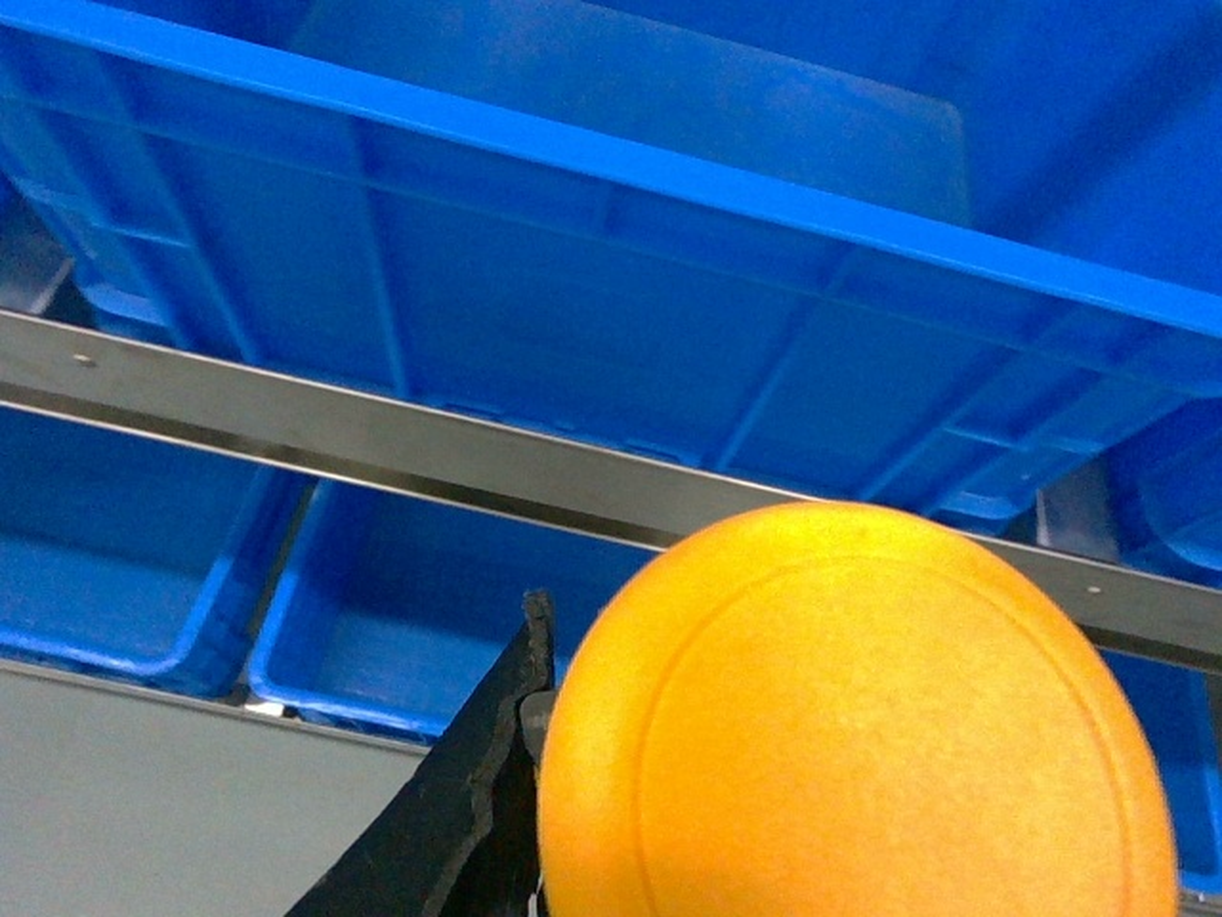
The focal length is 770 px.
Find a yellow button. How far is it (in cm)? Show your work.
Location: (860, 726)
Edge pixels: (554, 708), (1131, 708)
Apparent span = 1131 - 554 = 577 px
Physical span ≈ 5.1 cm
Depth = focal length * physical span / apparent span = 770 * 5.1 / 577 = 6.8 cm
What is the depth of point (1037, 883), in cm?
6.1
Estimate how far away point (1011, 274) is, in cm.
20.6
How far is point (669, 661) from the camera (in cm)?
6.8
